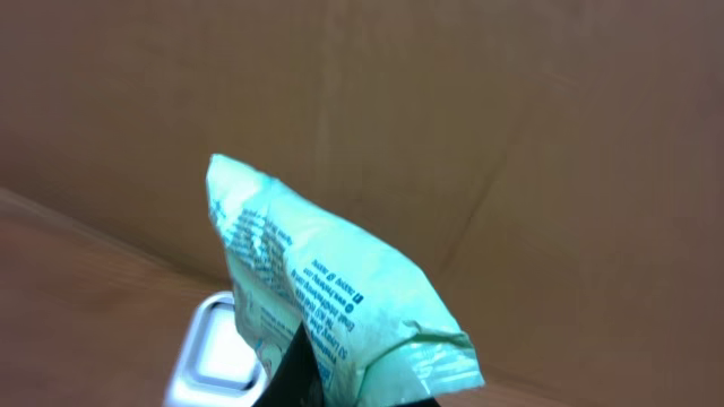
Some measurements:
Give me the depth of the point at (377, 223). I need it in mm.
348 millimeters.
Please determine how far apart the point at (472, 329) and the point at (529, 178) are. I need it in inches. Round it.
9 inches.
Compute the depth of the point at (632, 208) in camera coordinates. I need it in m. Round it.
0.27 meters.
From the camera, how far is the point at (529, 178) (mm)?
276 millimeters.
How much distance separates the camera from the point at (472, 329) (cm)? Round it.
42 centimeters.
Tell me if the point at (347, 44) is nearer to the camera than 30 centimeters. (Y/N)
Y.
